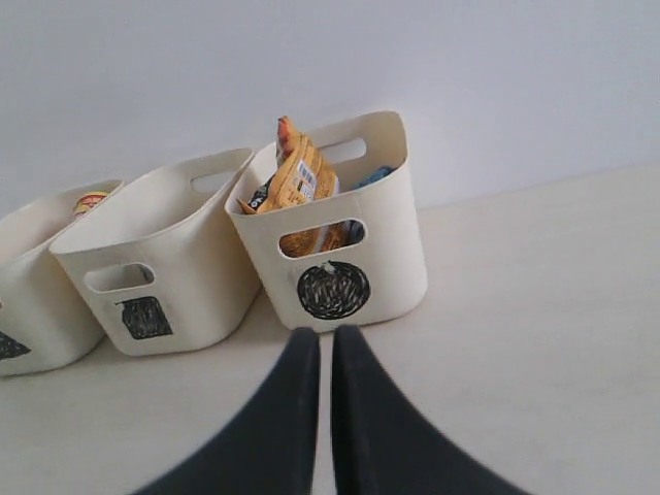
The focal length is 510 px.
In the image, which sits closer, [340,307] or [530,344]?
[530,344]

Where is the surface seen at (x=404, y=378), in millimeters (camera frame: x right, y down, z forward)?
(63, 125, 416)

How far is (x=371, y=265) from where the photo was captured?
0.456 meters

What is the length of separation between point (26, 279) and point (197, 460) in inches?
21.56

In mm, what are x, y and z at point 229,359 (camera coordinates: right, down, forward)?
(-99, 134, 511)

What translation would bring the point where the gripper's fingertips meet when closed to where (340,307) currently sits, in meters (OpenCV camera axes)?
(0.013, 0.045, 0.358)

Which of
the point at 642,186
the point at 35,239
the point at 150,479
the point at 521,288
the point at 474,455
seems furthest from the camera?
the point at 35,239

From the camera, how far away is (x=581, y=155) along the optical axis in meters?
0.618

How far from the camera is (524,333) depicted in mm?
423

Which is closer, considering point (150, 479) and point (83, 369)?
point (150, 479)

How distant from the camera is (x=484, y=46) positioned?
0.575m

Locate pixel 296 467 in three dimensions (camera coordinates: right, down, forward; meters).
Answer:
(-0.004, 0.030, 0.064)

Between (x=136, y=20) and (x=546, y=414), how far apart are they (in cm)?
59.6

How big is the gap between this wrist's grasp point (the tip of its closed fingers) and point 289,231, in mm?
322

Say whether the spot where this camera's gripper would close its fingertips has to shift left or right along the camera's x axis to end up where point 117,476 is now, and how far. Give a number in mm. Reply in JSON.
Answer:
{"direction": "left", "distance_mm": 169}

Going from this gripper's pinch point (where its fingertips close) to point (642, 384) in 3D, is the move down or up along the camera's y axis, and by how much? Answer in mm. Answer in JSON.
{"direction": "down", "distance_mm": 75}

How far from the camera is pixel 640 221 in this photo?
0.513 metres

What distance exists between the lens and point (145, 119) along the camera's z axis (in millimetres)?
678

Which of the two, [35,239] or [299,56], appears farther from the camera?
[35,239]

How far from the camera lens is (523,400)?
36.4 centimetres

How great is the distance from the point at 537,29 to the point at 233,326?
46.1 centimetres

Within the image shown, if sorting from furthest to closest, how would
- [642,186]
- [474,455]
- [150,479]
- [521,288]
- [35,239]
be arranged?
[35,239]
[642,186]
[521,288]
[150,479]
[474,455]

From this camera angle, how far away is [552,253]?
51.0 centimetres

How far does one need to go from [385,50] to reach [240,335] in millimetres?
362

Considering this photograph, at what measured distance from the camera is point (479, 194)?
66.0 centimetres

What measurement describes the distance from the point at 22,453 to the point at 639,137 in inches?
28.71

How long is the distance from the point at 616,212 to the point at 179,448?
0.482 metres
